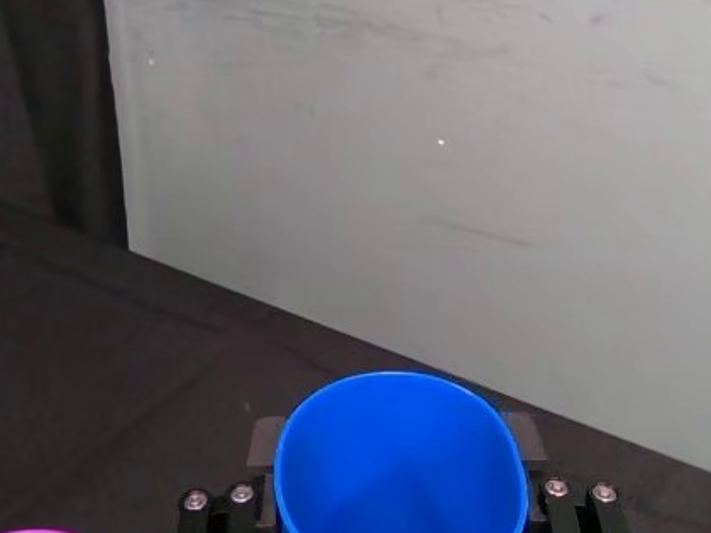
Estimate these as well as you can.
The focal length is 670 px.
Operator: Range to point (x=391, y=491) (meters)? Format: JSON
Robot: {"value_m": 0.189}
Operator: What distance separates point (x=258, y=286) from point (x=314, y=268) (meters)? Format: JSON
Robot: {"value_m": 0.104}
Operator: Between point (x=667, y=29) and point (x=391, y=491), how far is it (meters)? Format: JSON
Robot: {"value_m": 0.492}
